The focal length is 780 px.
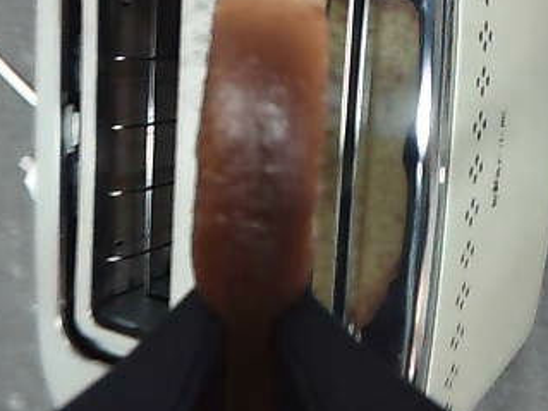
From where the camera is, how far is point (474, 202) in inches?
9.71

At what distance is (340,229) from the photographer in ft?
0.74

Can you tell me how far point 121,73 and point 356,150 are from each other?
0.352 ft

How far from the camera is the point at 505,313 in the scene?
31.0 cm

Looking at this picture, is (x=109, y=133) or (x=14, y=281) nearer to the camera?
(x=109, y=133)

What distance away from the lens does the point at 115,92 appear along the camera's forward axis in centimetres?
28.2

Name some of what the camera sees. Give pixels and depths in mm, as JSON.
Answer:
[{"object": "toaster", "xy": [459, 61], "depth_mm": 217}, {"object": "bread", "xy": [261, 148], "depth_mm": 104}]

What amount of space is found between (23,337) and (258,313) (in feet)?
1.77

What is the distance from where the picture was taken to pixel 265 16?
0.10 m

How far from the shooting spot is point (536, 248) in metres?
0.34

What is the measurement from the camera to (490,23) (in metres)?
0.23

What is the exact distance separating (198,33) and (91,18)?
0.165 feet

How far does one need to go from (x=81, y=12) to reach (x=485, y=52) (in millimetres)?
139

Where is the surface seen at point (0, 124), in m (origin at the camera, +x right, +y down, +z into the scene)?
(-0.205, -0.060, 0.576)

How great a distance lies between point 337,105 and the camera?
218 millimetres

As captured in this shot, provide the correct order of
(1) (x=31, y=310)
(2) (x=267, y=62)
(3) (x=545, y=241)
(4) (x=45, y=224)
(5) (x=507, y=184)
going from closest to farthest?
(2) (x=267, y=62), (5) (x=507, y=184), (4) (x=45, y=224), (3) (x=545, y=241), (1) (x=31, y=310)

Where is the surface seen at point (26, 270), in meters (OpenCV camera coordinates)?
(-0.187, 0.049, 0.591)

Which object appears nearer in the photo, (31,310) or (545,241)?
(545,241)
